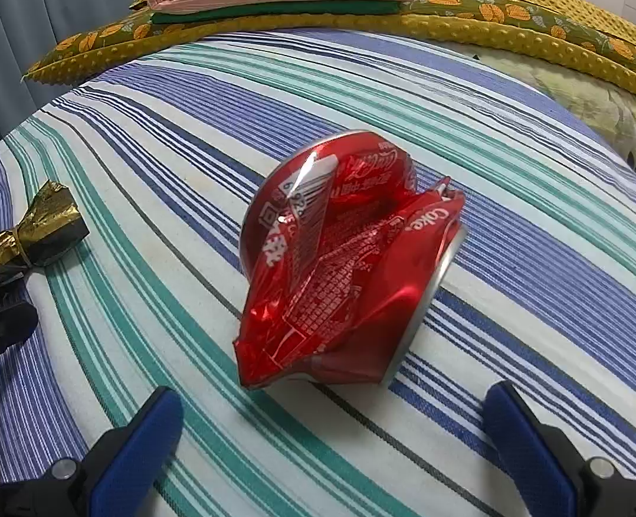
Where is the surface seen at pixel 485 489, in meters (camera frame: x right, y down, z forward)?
(0.052, 0.070, 0.087)

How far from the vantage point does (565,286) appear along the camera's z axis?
0.134 meters

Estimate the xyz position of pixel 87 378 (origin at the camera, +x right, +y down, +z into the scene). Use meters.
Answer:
(-0.091, 0.045, 0.116)

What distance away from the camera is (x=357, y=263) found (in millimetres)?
107

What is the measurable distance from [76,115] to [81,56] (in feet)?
0.757

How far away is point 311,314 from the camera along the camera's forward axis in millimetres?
99

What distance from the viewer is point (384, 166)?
0.114m

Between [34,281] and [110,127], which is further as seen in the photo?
[110,127]

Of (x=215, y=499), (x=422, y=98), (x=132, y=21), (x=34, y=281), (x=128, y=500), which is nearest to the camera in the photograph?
(x=128, y=500)

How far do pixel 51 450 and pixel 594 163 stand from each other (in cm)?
34.9

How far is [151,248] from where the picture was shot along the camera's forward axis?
159mm

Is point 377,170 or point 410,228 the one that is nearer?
point 410,228

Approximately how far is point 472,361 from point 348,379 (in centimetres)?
5.3

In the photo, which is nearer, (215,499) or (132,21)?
(215,499)

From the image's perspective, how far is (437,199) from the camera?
0.334ft

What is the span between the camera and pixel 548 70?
393 mm

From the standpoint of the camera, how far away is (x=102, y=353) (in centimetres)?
12.3

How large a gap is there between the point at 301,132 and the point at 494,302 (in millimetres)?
150

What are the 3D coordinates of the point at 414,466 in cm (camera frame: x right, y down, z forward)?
(2.9, 6.3, 9.4)

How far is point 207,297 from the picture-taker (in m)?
0.139

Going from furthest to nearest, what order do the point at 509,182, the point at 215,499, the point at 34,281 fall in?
the point at 509,182, the point at 34,281, the point at 215,499

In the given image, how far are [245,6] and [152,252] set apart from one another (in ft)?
1.296

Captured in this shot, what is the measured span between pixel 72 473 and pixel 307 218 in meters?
0.087
